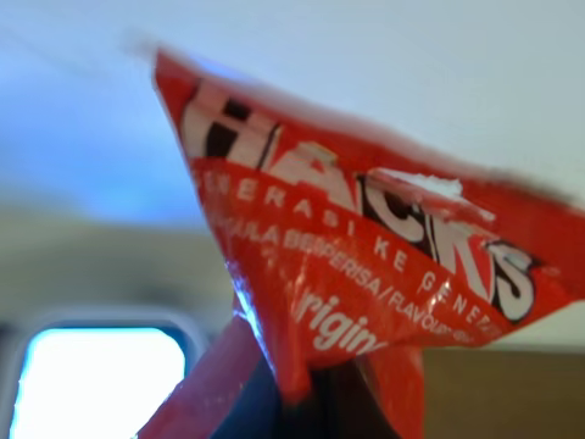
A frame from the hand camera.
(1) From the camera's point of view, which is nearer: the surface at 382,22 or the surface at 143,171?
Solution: the surface at 382,22
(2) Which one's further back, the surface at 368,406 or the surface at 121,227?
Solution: the surface at 121,227
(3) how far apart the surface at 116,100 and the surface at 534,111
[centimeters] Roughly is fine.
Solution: around 17 centimetres
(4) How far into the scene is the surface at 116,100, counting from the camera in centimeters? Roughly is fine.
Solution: around 15 centimetres
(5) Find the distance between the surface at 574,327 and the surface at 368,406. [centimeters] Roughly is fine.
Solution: around 33 centimetres
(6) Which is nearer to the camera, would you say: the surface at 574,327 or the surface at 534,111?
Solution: the surface at 534,111
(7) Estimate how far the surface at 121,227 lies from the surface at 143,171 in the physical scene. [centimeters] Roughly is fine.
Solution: around 4 centimetres
